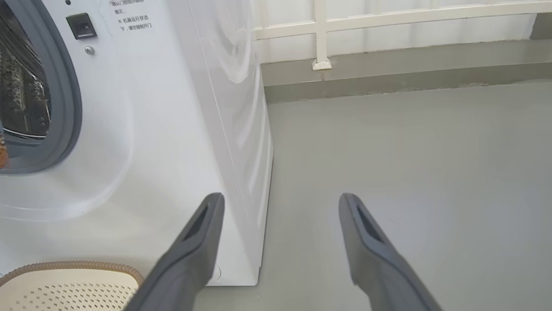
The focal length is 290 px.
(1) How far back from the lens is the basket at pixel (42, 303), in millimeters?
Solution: About 483 millimeters.
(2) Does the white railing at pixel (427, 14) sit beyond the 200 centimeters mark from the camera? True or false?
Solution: false
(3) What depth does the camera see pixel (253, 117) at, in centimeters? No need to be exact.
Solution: Its depth is about 54 centimeters.
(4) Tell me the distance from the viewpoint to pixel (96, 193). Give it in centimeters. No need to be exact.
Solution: Estimated at 39 centimeters.
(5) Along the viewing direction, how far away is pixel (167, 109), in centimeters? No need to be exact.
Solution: Roughly 29 centimeters from the viewpoint.
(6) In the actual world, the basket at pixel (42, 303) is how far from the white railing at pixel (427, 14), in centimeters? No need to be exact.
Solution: About 124 centimeters.
